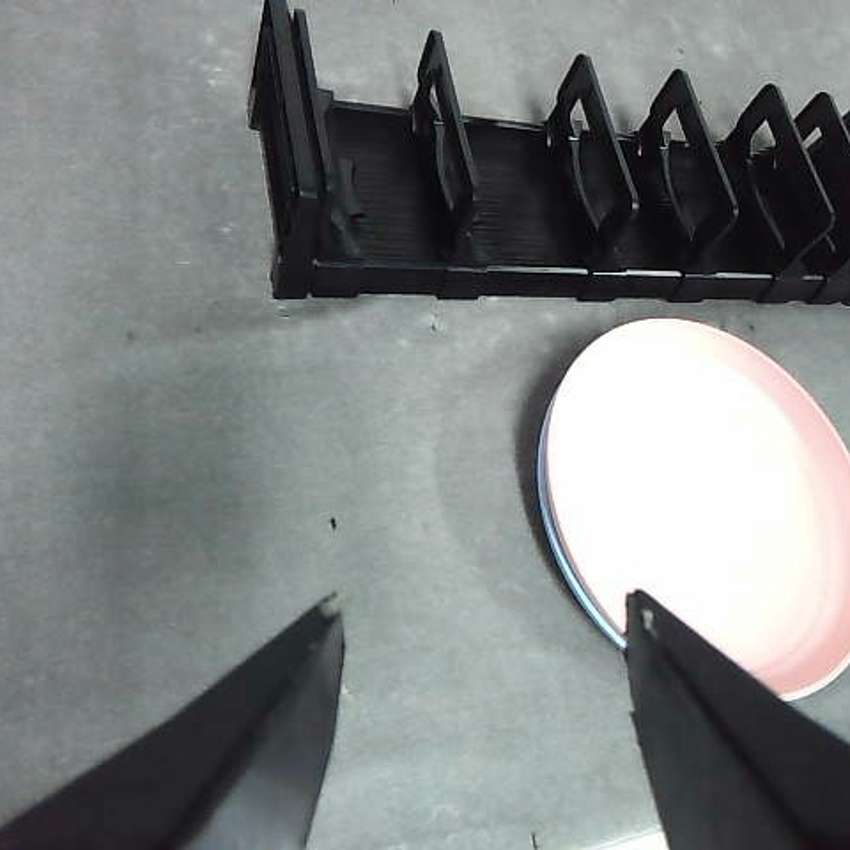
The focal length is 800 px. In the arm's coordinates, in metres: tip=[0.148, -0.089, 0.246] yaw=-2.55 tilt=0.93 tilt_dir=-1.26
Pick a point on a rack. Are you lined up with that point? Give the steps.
Rack: at (579, 195)
Spot straight below the gripper: (283, 782)
Offset right in the picture ≈ 0.122 m
Offset up in the picture ≈ 0.306 m
Picture right, in the arm's axes = (cos(yaw), sin(yaw)) = (cos(-2.55), sin(-2.55)) = (-0.830, -0.558)
Picture up, in the arm's axes = (-sin(yaw), cos(yaw)) = (0.558, -0.830)
Move = offset right × picture right + offset up × picture up = 0.122 × (-0.830, -0.558) + 0.306 × (0.558, -0.830) = (0.069, -0.322) m
Goal = tip + move = (0.148, -0.089) + (0.069, -0.322) = (0.217, -0.411) m
Length of the move = √(0.069² + (-0.322)²) = 0.329 m
Lined up (within 0.02 m)? 0.329 ≥ 0.02, so no
